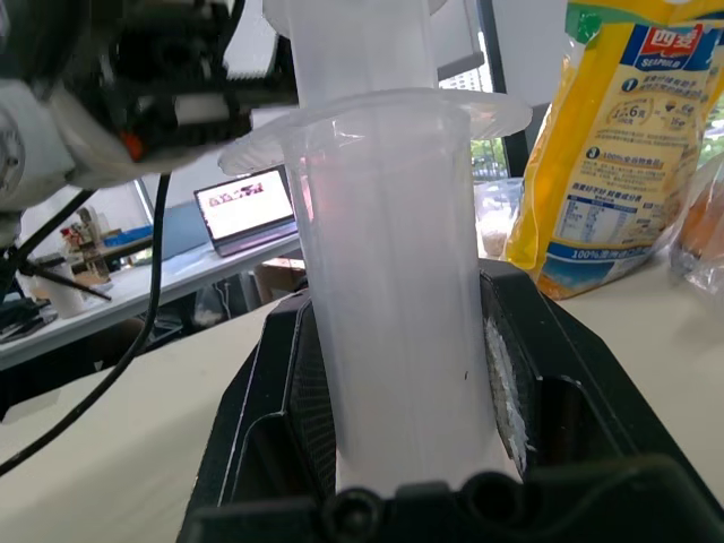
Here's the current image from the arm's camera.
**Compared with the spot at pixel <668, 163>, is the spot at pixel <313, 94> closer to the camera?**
yes

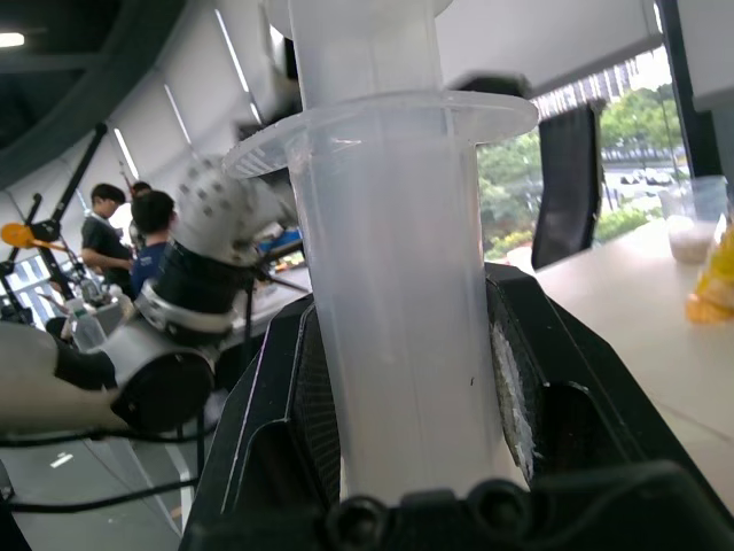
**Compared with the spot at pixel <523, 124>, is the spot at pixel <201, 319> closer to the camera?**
no

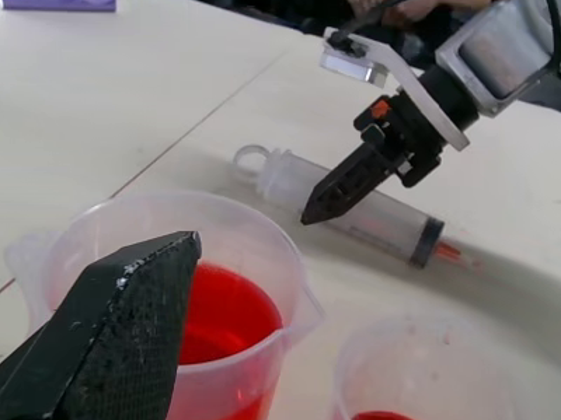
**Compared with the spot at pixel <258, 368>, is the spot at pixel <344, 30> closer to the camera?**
no

